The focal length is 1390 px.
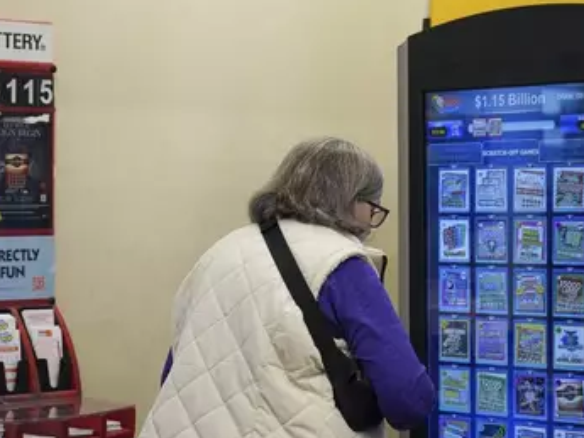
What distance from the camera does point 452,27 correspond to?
361 centimetres

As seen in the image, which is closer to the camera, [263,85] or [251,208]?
[251,208]

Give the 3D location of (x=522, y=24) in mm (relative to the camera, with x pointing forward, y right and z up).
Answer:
(3471, 577, 488)

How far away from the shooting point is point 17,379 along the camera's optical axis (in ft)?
13.8

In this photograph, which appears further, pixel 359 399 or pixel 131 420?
pixel 131 420

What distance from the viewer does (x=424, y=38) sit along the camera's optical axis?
367cm

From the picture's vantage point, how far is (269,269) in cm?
319

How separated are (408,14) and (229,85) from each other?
2.66ft

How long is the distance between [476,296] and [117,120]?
5.38ft

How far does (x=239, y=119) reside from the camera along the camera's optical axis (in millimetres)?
5006

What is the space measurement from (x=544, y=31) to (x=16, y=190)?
1859 mm

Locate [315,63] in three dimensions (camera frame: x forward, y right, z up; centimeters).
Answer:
(516, 9, 58)

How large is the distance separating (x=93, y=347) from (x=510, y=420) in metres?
1.68

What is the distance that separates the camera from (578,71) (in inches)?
133

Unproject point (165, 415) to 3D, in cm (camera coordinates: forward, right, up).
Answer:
(326, -30, -46)

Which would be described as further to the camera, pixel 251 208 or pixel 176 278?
pixel 176 278

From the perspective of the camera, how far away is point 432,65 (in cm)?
365

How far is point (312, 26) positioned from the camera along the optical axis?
5.15m

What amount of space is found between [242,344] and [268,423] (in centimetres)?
19

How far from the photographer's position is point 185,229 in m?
4.91

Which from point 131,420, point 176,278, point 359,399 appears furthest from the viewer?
point 176,278

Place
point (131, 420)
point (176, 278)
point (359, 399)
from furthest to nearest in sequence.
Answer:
point (176, 278) > point (131, 420) > point (359, 399)

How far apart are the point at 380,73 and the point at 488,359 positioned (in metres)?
1.94
